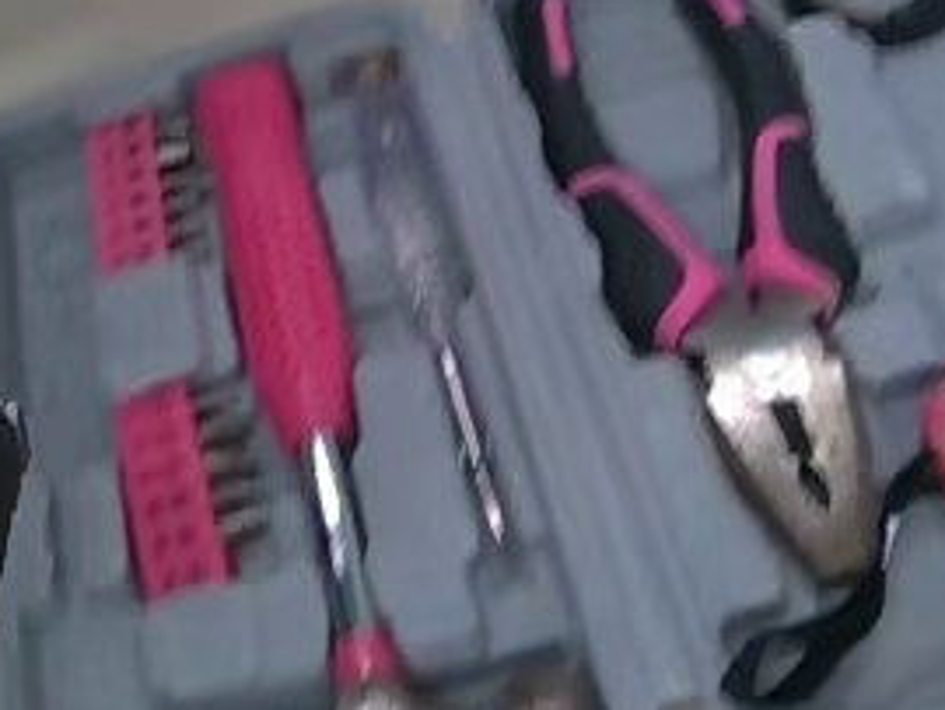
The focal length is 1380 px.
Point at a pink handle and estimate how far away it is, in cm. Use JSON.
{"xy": [288, 295], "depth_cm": 28.7}
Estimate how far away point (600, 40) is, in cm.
32.4
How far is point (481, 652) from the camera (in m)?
0.244
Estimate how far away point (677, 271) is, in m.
0.266
